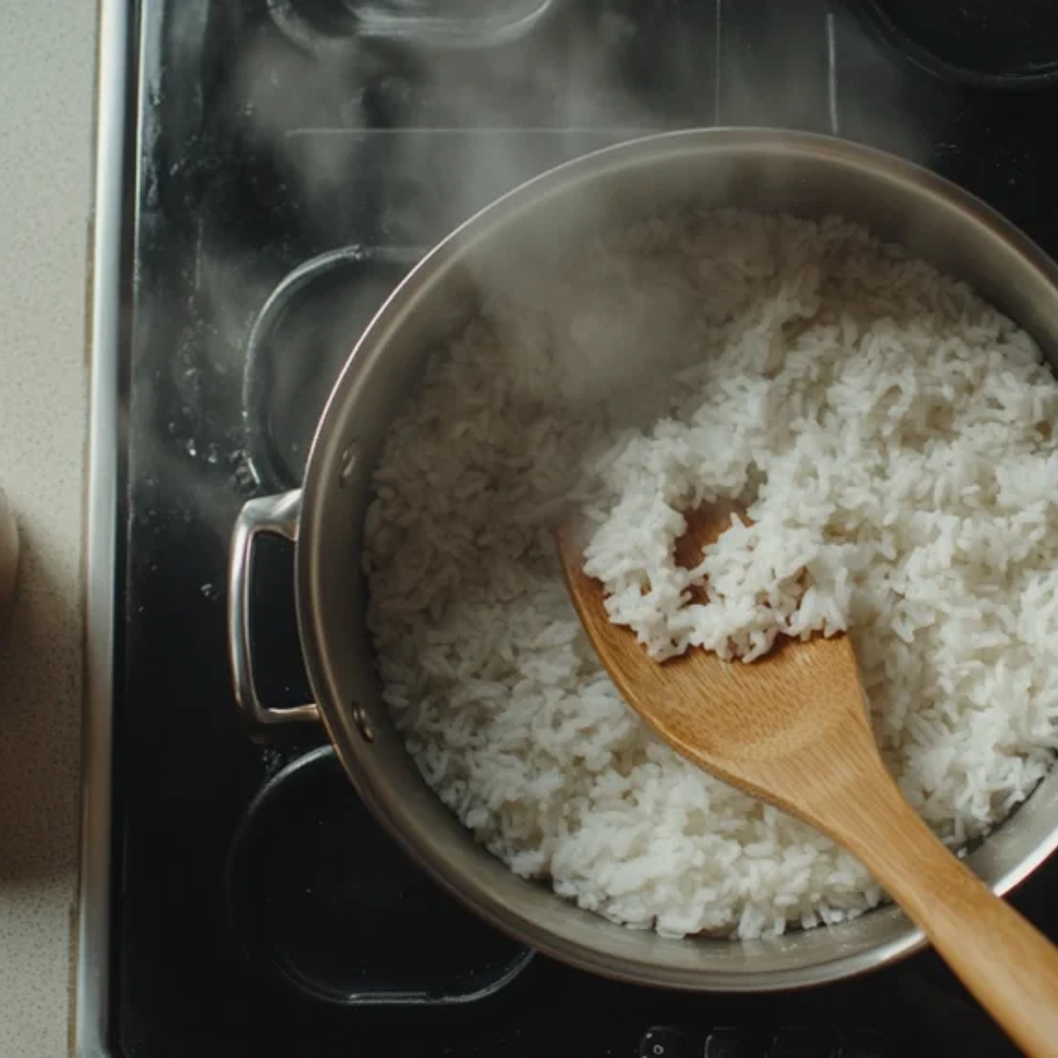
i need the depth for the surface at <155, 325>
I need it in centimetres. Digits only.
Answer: 63.9
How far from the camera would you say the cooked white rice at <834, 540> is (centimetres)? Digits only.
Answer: 60.5
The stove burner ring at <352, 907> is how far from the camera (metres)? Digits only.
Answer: 0.627
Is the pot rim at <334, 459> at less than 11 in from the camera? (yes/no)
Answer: no
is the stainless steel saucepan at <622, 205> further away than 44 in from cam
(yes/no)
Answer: no
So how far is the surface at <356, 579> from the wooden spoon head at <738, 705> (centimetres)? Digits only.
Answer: 13.4
